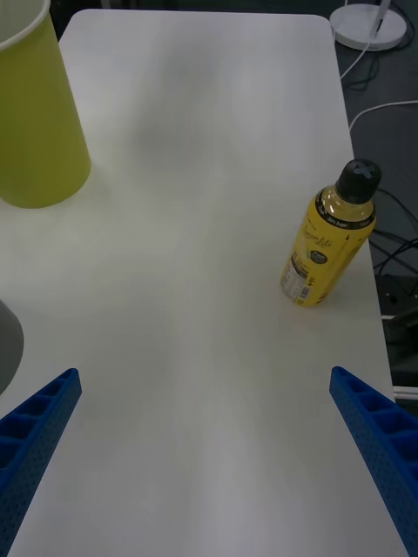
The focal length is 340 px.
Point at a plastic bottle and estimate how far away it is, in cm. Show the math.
Position in the image: (328, 251)
Endpoints: (305, 212), (358, 250)
Span in the image = √((358 - 305)² + (250 - 212)²) = 65 px
Real span ≈ 6.3 cm
Depth = focal length × real span / span in the image = 340 × 6.3 / 65 = 33.0 cm
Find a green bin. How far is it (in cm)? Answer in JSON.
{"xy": [36, 122], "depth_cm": 41.5}
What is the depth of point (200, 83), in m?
0.671
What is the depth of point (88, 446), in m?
0.369
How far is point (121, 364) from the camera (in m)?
0.411
